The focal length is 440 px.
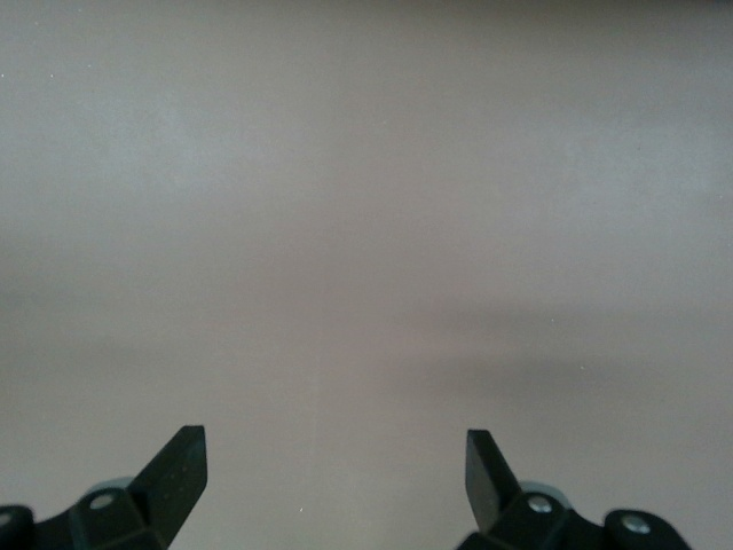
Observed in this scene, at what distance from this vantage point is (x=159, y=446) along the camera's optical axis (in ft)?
1.924

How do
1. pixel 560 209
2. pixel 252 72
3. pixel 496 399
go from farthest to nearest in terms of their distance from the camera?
1. pixel 496 399
2. pixel 560 209
3. pixel 252 72

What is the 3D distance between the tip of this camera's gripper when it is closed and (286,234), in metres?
0.412

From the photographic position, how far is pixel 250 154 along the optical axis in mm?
533

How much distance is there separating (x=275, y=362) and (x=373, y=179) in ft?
0.869

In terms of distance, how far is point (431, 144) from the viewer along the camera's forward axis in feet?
1.767

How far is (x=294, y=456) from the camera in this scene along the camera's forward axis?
59.5cm

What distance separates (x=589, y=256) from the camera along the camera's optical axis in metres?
0.566

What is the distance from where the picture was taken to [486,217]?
554mm

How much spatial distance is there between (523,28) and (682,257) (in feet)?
1.158

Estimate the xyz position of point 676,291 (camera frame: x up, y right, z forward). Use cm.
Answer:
(-1.9, 40.3, 57.7)

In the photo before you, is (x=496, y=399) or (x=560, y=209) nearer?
(x=560, y=209)

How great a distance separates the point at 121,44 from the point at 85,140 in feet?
0.395

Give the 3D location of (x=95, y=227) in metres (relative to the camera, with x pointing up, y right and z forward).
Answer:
(0.061, -0.337, 0.541)

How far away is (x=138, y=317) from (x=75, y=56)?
0.316 meters

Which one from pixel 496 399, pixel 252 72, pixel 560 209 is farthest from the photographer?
pixel 496 399

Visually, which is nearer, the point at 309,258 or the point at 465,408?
the point at 309,258

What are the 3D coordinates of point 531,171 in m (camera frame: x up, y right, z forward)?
(0.131, 0.201, 0.547)

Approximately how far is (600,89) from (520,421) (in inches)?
17.10

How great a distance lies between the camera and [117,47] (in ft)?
1.675

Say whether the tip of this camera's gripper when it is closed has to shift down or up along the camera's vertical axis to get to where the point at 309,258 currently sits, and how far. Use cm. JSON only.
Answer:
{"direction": "up", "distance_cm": 8.3}

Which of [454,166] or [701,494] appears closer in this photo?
[454,166]

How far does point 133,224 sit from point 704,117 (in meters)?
0.718

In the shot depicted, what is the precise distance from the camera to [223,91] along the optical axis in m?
0.522

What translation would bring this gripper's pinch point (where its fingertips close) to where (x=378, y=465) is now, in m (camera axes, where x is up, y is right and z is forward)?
(-0.197, 0.023, 0.437)

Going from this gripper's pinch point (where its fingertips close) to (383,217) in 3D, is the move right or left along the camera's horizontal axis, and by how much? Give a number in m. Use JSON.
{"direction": "right", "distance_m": 0.028}

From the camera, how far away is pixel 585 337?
582 mm
